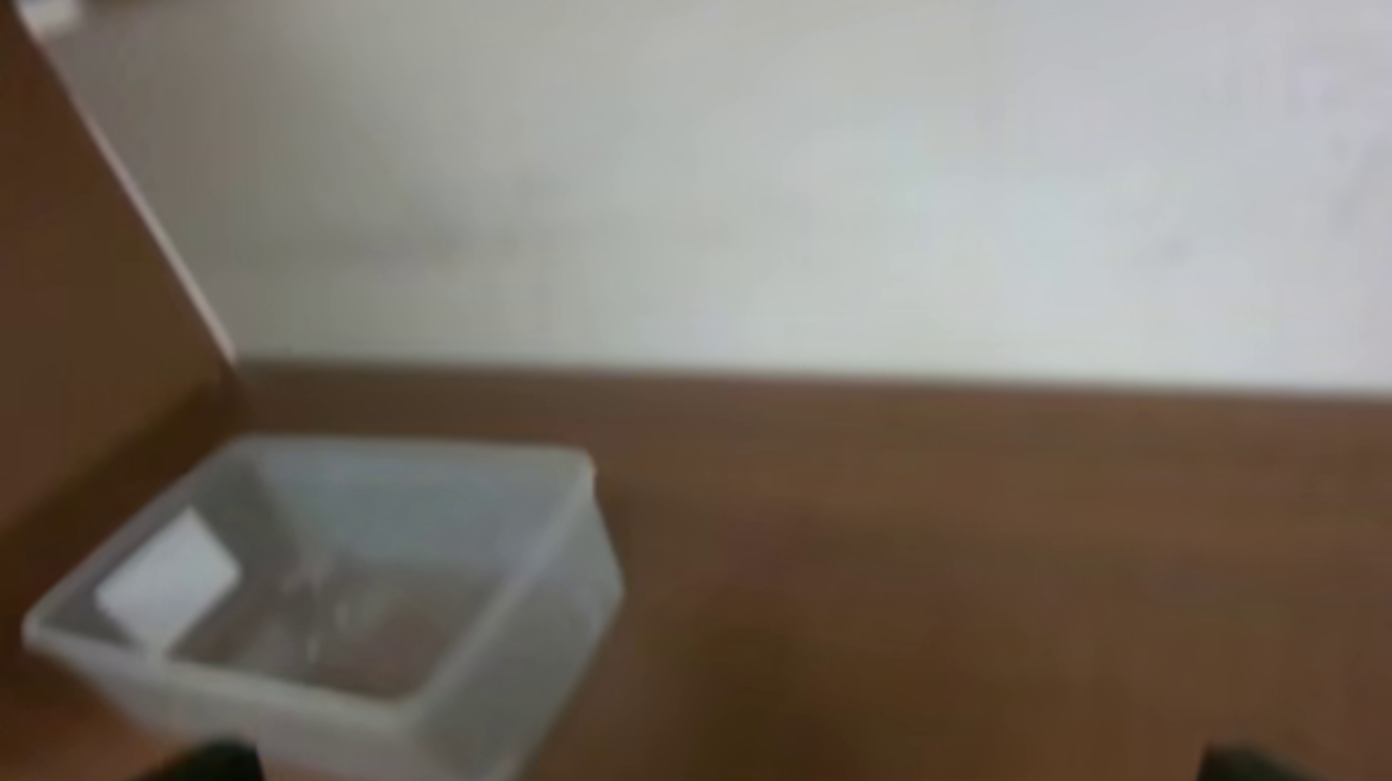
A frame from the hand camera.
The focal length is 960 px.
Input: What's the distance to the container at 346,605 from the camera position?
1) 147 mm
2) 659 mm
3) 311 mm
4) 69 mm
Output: 2
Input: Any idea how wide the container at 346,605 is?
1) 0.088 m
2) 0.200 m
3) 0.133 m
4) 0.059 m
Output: 2
